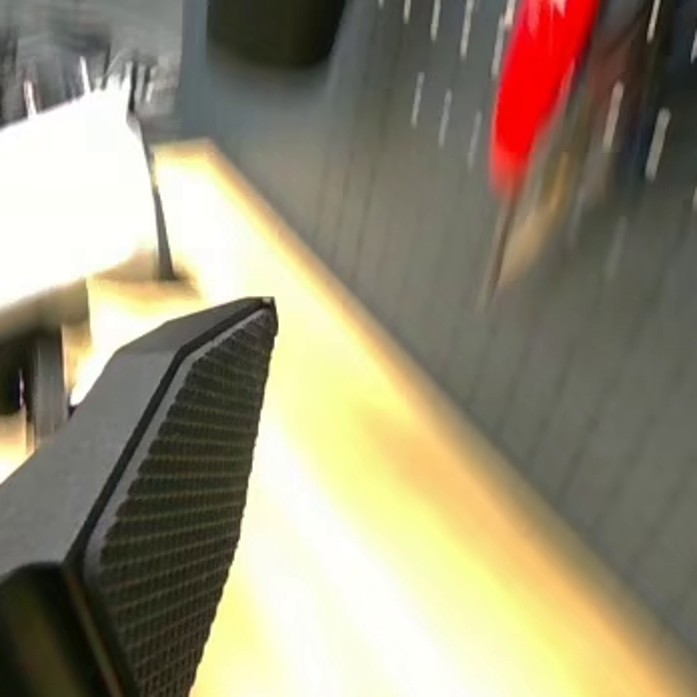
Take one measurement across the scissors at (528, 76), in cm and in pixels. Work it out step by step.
True span: about 2.5 cm
Opposite edges: (504, 68), (569, 89)
Apparent span = sqrt((569 - 504)^2 + (89 - 68)^2) = 68 px
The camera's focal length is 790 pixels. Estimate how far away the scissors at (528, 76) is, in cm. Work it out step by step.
Distance = focal length * true span / apparent span = 790 * 2.5 / 68 = 29.0 cm
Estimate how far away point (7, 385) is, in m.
0.237
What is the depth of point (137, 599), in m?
0.063
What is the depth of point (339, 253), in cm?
49.5
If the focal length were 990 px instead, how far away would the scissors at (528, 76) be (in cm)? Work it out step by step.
Distance = focal length * true span / apparent span = 990 * 2.5 / 68 = 36.4 cm
